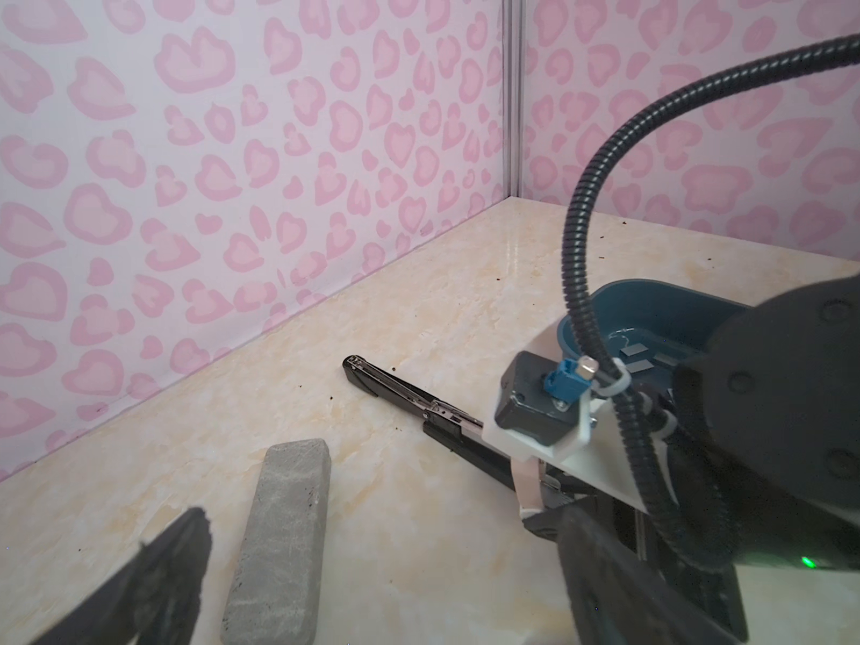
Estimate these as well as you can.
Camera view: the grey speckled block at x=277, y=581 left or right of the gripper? The grey speckled block at x=277, y=581? left.
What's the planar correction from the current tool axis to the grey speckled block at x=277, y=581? It's 78 millimeters to the left and 210 millimeters down.
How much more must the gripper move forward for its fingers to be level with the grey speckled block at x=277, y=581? That'd be 108 millimeters.
